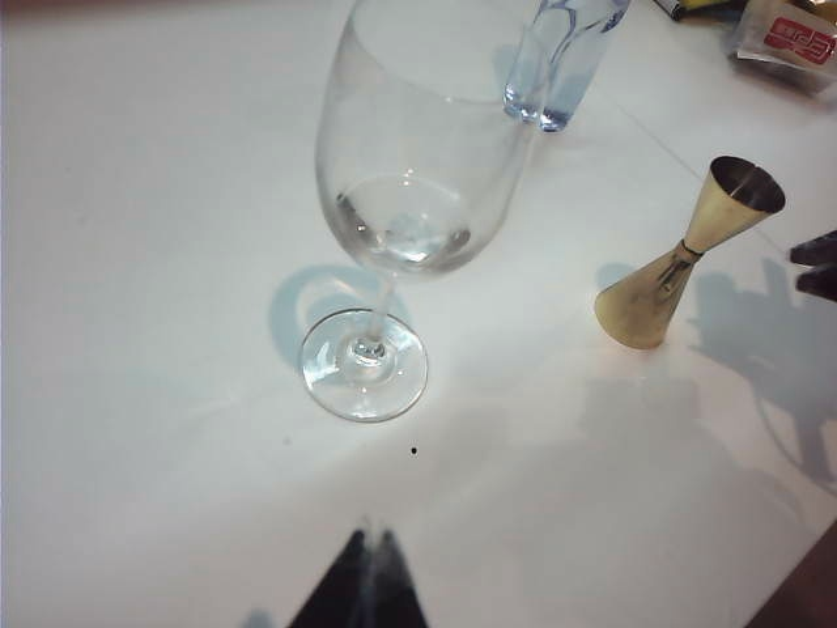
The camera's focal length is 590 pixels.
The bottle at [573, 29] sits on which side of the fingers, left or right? right
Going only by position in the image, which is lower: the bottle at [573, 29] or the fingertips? the fingertips
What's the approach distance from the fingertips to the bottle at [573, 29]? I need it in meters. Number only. 0.427
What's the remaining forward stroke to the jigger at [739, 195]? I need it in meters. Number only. 0.250
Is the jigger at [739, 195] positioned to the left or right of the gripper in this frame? right
